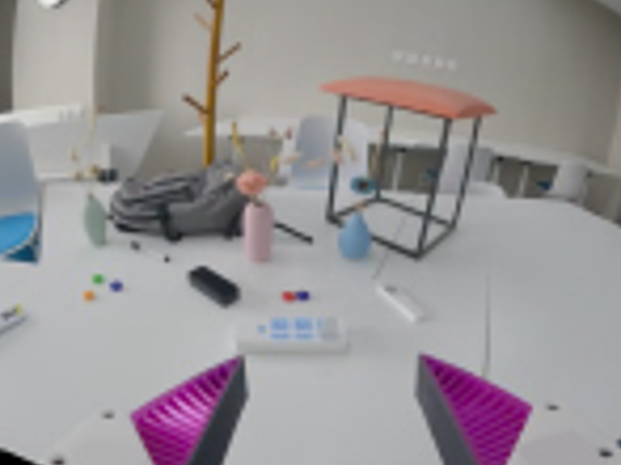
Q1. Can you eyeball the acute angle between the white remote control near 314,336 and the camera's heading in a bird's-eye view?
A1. 84 degrees

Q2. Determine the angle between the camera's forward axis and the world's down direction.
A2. 64 degrees

